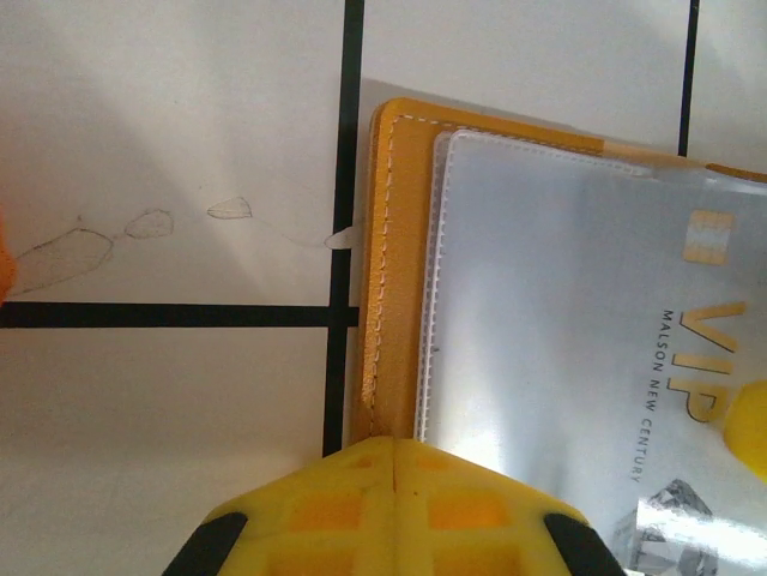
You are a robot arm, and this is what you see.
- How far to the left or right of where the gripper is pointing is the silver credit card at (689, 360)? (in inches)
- 3.1 inches to the right
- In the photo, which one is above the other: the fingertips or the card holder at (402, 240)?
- the card holder at (402, 240)
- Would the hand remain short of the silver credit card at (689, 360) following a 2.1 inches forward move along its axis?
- no
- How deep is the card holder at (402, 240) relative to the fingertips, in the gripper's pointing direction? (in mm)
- 16 millimetres
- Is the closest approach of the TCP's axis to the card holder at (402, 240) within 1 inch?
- no
